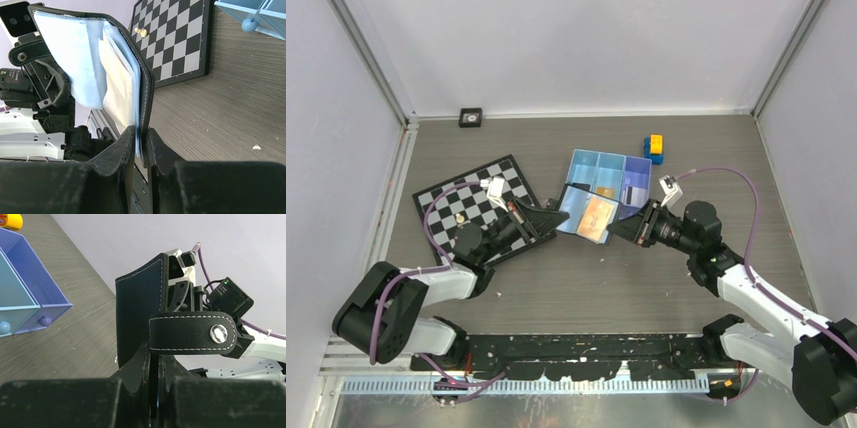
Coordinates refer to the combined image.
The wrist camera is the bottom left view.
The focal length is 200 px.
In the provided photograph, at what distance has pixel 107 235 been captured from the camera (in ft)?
2.42

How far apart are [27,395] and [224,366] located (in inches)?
32.91

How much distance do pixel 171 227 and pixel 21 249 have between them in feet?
1.57

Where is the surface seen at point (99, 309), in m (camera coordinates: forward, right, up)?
(0.610, -0.129, 0.033)

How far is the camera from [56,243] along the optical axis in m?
0.65

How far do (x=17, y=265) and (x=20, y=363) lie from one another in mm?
199

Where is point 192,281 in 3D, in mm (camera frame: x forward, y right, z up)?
(324, 81, 64)

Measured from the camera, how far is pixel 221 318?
0.308 feet

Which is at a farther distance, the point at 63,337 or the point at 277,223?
the point at 277,223

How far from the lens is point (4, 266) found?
31.7 cm

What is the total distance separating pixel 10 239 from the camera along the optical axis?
1.255 feet

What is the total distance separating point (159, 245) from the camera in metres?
0.71

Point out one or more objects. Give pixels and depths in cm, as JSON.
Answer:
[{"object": "strap", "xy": [190, 333], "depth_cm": 9.4}]

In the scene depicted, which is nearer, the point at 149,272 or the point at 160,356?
the point at 160,356

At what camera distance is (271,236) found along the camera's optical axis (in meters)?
0.64

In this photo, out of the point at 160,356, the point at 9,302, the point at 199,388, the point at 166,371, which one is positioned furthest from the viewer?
the point at 9,302

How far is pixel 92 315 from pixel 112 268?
0.28m

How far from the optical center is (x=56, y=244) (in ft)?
2.12
